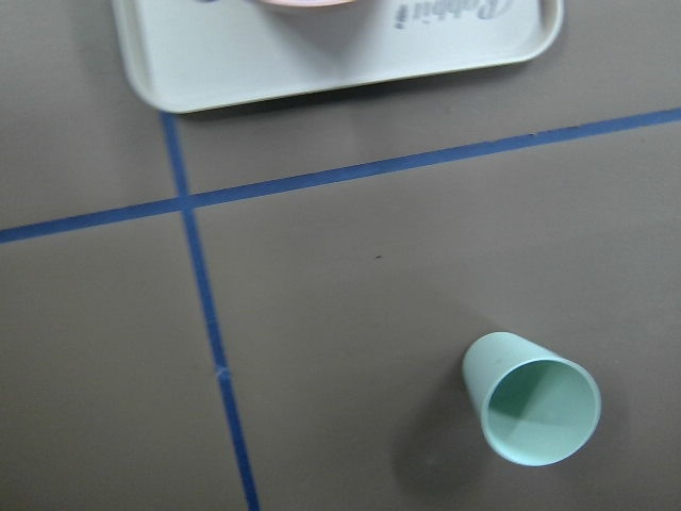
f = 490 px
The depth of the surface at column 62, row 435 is 39 centimetres.
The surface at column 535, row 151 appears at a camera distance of 38 centimetres.
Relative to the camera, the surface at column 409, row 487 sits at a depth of 42 centimetres.
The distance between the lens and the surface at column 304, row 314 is 39 centimetres.
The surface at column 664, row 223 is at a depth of 39 centimetres.
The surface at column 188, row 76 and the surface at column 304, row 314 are 19 centimetres apart.
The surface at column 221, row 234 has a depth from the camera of 37 centimetres.
